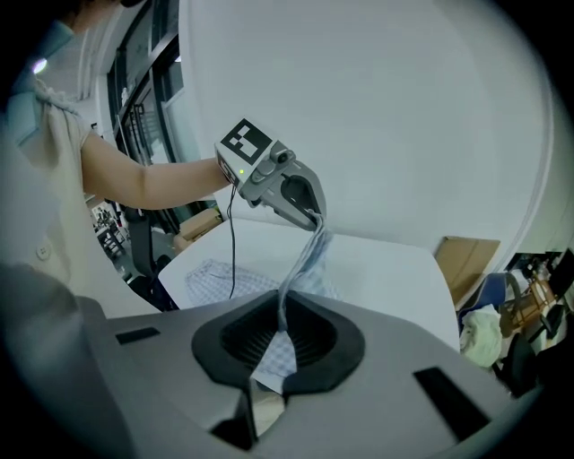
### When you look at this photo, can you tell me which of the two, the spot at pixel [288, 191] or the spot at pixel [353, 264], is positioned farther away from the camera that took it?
The spot at pixel [353, 264].

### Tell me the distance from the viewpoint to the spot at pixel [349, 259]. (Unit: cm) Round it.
About 47 centimeters.

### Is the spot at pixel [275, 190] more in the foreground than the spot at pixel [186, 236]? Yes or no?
Yes.

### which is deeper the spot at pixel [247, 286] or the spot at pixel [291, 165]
The spot at pixel [247, 286].

